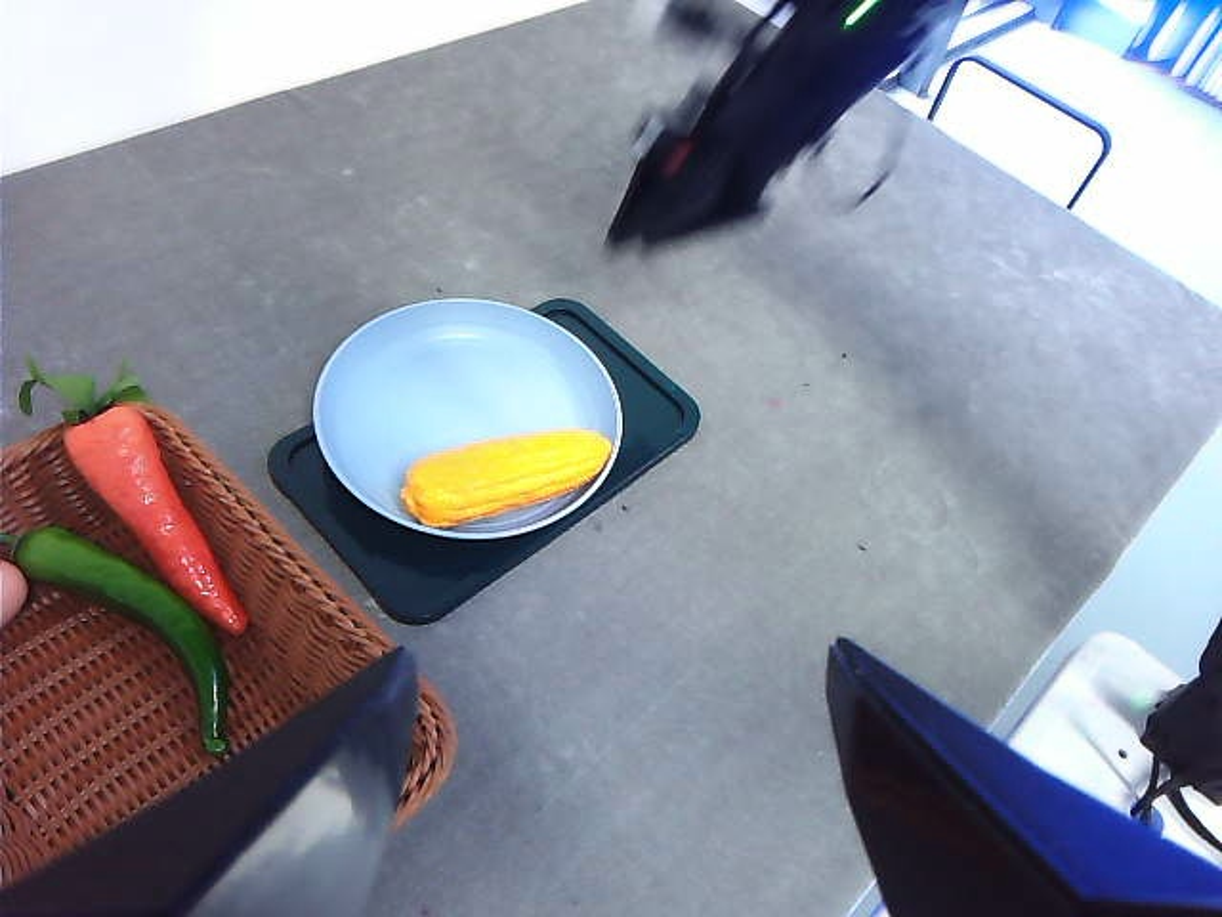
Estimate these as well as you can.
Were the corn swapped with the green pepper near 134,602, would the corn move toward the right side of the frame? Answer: no
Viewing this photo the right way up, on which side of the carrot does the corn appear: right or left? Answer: right
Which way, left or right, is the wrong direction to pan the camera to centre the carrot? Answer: right
